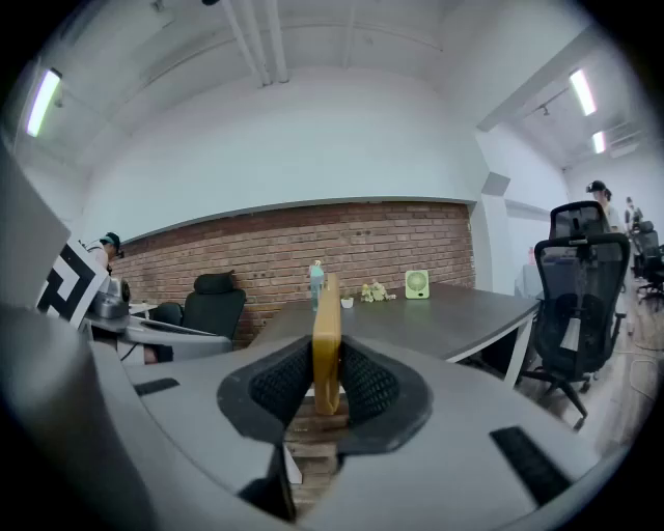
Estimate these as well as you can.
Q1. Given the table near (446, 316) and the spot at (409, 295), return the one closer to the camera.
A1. the table near (446, 316)

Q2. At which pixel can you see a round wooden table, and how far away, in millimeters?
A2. not in this picture

